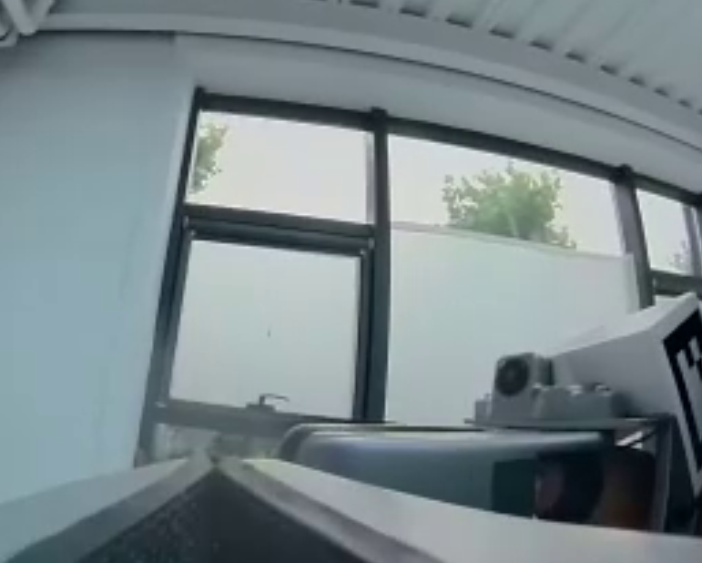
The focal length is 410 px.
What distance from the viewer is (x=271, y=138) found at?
2016mm

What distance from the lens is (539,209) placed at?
7.916 ft

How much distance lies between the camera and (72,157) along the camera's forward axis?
136.5 centimetres

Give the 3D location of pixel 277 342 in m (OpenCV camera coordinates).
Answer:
(-0.310, 0.269, 1.776)

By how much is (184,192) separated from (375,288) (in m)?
0.97

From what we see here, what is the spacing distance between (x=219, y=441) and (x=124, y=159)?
124.2cm

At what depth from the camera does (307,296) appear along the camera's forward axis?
1.86 m

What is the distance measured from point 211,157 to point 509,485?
2010 mm

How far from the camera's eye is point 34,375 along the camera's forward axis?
116.1 centimetres

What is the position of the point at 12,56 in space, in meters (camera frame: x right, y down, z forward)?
(-1.557, -1.113, 1.366)

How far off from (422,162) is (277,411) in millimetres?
1457

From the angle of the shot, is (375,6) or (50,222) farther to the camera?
(375,6)

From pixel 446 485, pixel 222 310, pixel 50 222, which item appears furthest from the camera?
pixel 222 310

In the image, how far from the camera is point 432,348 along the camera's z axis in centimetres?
198.4

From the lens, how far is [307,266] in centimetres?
188.9

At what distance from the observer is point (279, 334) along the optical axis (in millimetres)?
1787

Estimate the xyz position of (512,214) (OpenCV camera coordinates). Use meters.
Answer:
(0.894, -0.354, 2.333)

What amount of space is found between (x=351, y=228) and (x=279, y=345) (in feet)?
2.08

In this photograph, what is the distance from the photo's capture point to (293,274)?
1.86 m

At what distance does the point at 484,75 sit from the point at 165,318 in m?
1.96

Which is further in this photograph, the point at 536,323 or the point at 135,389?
the point at 536,323

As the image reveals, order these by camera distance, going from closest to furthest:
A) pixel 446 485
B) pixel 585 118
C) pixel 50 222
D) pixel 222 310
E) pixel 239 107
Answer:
1. pixel 446 485
2. pixel 50 222
3. pixel 222 310
4. pixel 239 107
5. pixel 585 118

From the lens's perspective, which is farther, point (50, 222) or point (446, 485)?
point (50, 222)
